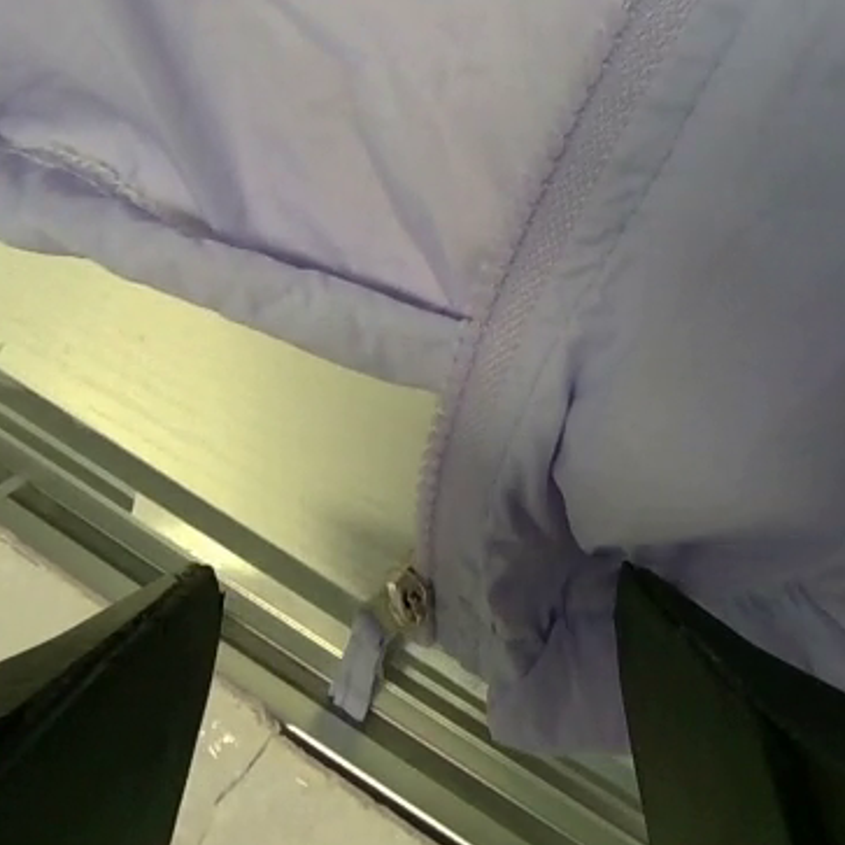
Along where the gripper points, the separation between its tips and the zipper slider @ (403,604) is 13 millimeters.
